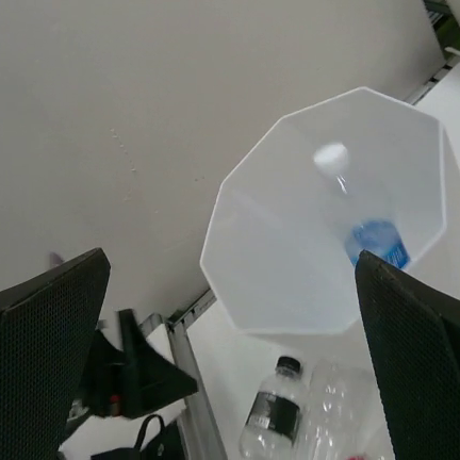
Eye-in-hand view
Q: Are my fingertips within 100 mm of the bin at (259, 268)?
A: No
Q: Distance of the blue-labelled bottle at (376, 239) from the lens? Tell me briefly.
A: It's roughly 415 mm from the lens.
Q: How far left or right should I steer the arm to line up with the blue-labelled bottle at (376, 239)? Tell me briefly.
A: 133 mm to the right, approximately.
